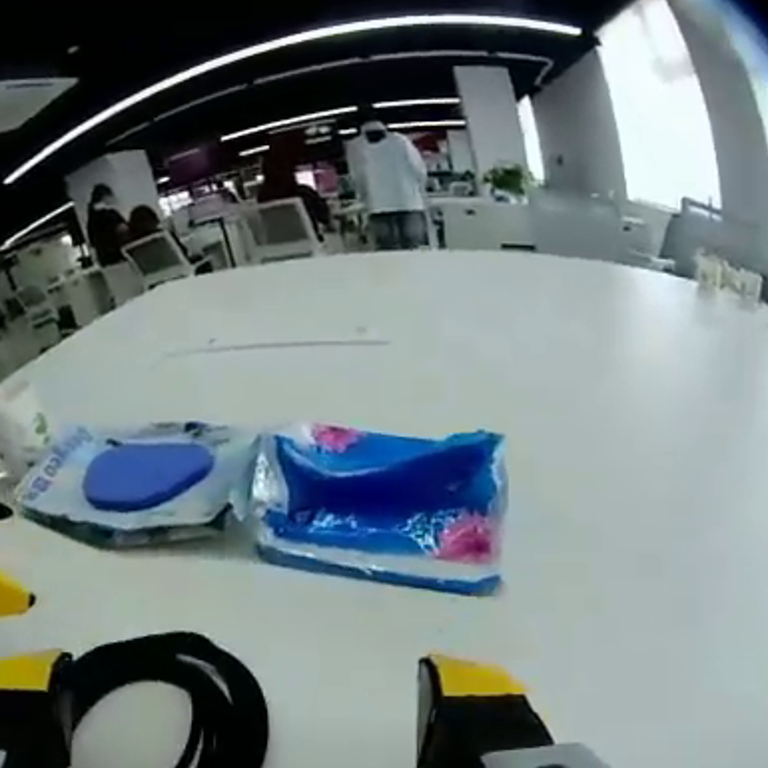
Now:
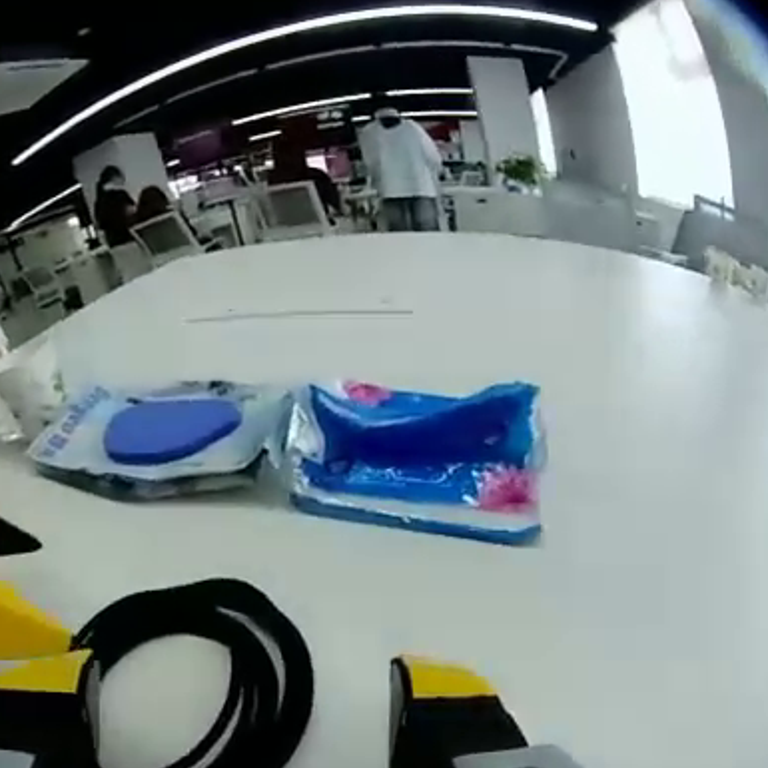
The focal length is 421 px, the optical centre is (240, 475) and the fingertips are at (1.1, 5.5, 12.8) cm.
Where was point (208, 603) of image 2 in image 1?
[172, 651]
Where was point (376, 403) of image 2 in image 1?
[342, 448]
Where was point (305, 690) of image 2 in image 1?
[261, 732]
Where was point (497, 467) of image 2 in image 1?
[460, 514]
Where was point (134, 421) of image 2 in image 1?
[112, 466]
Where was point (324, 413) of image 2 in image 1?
[288, 464]
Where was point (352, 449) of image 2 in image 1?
[316, 499]
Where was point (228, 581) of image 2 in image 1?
[190, 634]
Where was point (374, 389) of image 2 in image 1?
[342, 433]
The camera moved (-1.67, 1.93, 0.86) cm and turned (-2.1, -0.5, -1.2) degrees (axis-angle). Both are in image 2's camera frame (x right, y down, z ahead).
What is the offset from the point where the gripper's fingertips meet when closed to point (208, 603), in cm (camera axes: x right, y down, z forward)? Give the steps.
Match in image 1: (172, 651)
Lens distortion: too large to triangulate
Estimated depth ≈ 17.1 cm
Right of the camera ≈ -1.4 cm
Down from the camera ≈ 5.4 cm
Offset = (right, down, depth) − fingertips = (-1.4, 5.4, 17.1) − (1.1, 5.5, 12.8) = (-2.5, -0.1, 4.3) cm
Would closing now pinch that exact spot? no
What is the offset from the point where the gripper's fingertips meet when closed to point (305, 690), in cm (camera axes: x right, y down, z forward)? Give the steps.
Match in image 1: (261, 732)
Lens distortion: too large to triangulate
Estimated depth ≈ 13.2 cm
Right of the camera ≈ 2.3 cm
Down from the camera ≈ 7.5 cm
Offset = (right, down, depth) − fingertips = (2.3, 7.5, 13.2) − (1.1, 5.5, 12.8) = (1.2, 2.0, 0.4) cm
Would closing now pinch that exact spot? no
